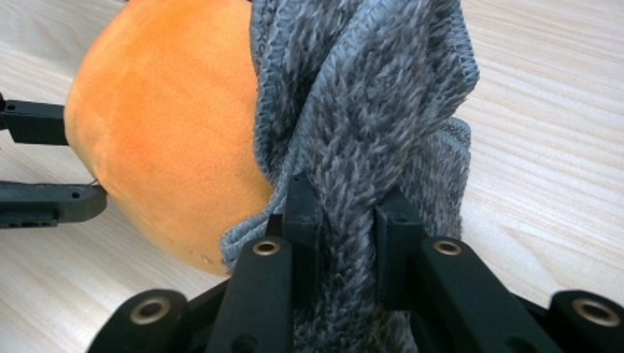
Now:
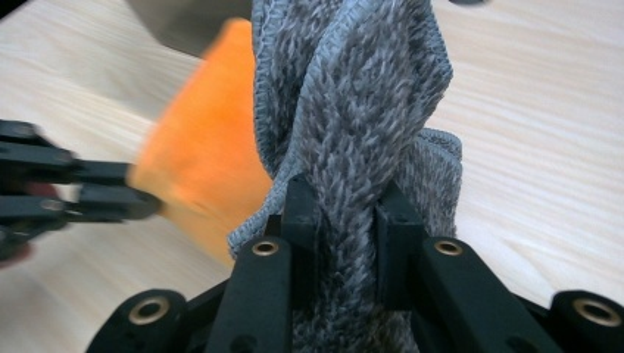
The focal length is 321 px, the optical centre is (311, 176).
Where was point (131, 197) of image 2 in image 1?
moved
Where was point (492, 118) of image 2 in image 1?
[491, 85]
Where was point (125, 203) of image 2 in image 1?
moved
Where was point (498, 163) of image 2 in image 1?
[497, 138]
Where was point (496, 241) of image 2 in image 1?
[494, 228]
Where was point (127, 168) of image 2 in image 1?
moved
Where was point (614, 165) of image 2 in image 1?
[623, 140]
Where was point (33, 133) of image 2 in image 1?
moved
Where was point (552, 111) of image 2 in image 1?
[558, 77]
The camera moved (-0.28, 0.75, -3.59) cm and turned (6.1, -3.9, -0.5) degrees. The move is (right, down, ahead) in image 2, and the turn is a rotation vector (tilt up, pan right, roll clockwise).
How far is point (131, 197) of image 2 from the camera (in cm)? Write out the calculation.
Match in image 1: it moved, so can't triangulate
Depth by eye ≈ 16.8 cm
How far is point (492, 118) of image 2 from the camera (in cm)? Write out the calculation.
Match in image 1: (491, 85)
Lens distortion: small
Corrected for the turn = (491, 85) rotated by (-6.1, 3.9, 0.5) degrees = (517, 120)
Disparity in x = 517 - 492 = 25 px
Pixels from centre = 517 - 311 = 206 px
Depth = (focal length * move right - pixels from centre * move ahead) / disparity = (321 * (-0.28) - 206 * (-3.59)) / 25 = (-89.88 - (-739.54)) / 25 = 649.66 / 25 = 26.0 cm
